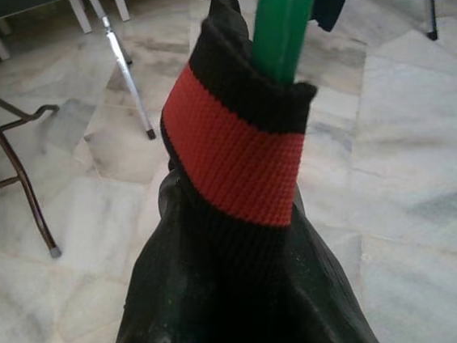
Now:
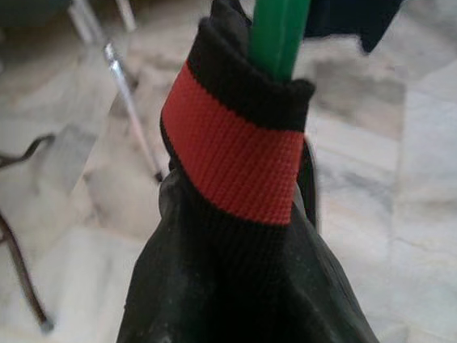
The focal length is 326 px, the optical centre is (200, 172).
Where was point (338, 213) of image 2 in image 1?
[306, 154]
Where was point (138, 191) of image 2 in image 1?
[133, 145]
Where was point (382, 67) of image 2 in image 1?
[346, 39]
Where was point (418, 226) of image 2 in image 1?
[373, 160]
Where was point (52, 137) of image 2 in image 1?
[56, 108]
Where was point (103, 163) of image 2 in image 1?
[102, 126]
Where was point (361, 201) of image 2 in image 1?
[326, 143]
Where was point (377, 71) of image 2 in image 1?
[341, 43]
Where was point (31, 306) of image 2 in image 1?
[42, 233]
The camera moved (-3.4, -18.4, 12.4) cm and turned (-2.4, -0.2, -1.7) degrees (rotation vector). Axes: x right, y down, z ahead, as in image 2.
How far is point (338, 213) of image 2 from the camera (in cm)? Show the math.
Match in image 1: (306, 154)
Lens distortion: small
With the camera's turn undone = (306, 154) rotated by (2.4, 0.2, 1.7) degrees = (308, 143)
Shift in y = 143 - 213 = -70 px
Pixels from centre = 143 - 172 = -29 px
Depth = (focal length × move down - pixels from centre × move ahead) / shift = (326 × (-18.4) - (-29) × 12.4) / (-70) = (-5998.4 - (-359.6)) / (-70) = -5638.8 / (-70) = 80.6 cm
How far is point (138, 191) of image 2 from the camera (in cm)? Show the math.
Match in image 1: (133, 145)
Lens distortion: small
With the camera's turn undone = (133, 145) rotated by (2.4, 0.2, 1.7) degrees = (135, 129)
Shift in y = 129 - 191 = -62 px
Pixels from centre = 129 - 172 = -43 px
Depth = (focal length × move down - pixels from centre × move ahead) / shift = (326 × (-18.4) - (-43) × 12.4) / (-62) = (-5998.4 - (-533.2)) / (-62) = -5465.2 / (-62) = 88.1 cm
